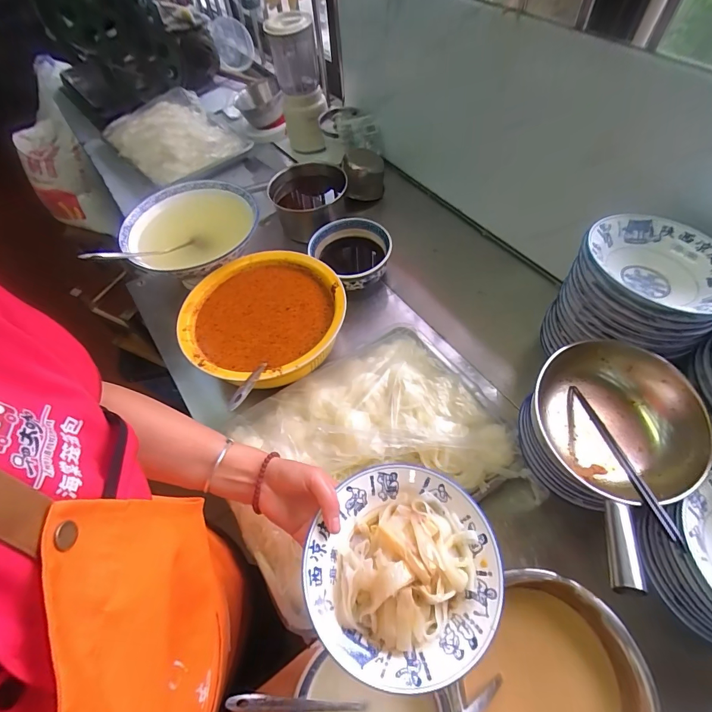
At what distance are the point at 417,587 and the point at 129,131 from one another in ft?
4.530

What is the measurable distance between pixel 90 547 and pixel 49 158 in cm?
204.6

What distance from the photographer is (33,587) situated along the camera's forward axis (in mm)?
188

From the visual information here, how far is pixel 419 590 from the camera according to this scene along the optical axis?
0.375 metres

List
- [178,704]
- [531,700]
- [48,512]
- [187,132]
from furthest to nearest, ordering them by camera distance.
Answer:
1. [187,132]
2. [531,700]
3. [178,704]
4. [48,512]

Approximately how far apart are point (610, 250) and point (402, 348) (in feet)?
1.148

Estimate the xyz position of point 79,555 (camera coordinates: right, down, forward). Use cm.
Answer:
(-14.7, 10.6, 20.6)

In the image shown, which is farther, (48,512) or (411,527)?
(411,527)

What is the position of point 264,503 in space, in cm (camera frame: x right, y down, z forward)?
(-10.5, 16.9, 44.3)

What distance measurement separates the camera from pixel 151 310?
893 millimetres

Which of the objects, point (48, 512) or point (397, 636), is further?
point (397, 636)

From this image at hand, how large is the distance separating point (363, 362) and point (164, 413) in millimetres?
350

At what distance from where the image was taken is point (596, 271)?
533 millimetres

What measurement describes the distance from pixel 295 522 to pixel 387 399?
0.818 ft

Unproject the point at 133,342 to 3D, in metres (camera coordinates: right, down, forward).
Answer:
(-0.696, -0.044, 1.209)

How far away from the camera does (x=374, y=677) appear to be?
1.165 ft

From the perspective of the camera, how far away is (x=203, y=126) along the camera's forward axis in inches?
46.00

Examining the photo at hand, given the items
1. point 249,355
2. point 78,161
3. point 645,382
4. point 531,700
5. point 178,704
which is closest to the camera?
point 178,704

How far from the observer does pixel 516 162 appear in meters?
1.182

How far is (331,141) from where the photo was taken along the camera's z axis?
108.2cm

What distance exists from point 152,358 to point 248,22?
117.8 centimetres

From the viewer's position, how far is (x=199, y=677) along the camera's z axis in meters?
0.320
